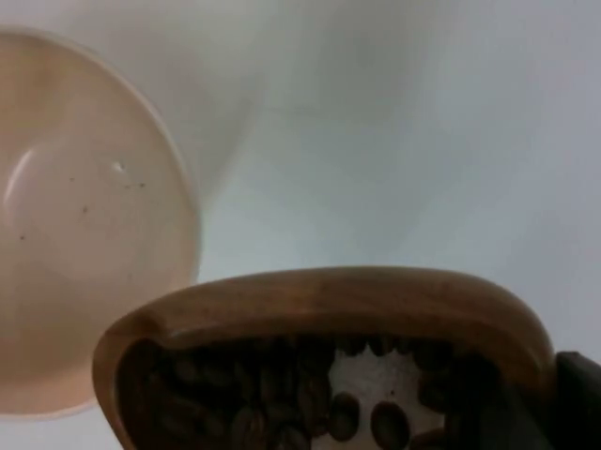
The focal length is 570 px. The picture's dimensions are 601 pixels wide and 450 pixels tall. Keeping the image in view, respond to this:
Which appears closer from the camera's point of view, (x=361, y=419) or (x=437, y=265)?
(x=361, y=419)

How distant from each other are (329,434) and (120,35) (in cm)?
28.1

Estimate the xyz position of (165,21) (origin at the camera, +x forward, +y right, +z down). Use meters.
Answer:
(0.334, -0.077, -0.128)

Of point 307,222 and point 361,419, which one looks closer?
point 361,419

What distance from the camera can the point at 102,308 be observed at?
337 millimetres

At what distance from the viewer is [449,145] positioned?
343mm

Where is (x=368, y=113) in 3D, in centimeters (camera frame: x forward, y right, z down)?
(34.1, 4.1, -7.6)

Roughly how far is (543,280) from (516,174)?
6.8 cm

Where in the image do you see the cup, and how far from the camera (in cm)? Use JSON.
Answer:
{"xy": [330, 310], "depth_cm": 11.6}

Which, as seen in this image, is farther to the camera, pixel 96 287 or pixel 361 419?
pixel 96 287

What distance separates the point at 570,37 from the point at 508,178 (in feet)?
0.287

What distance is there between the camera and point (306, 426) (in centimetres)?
13.4

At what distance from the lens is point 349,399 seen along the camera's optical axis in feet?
0.441

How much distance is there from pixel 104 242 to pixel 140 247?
0.021 m

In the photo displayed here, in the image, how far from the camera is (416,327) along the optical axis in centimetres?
11.3

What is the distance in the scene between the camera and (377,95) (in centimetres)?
33.9

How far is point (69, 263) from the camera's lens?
0.336 meters

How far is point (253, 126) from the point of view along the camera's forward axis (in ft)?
1.118

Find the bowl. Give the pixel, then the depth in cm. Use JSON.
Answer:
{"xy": [84, 215], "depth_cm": 33.5}
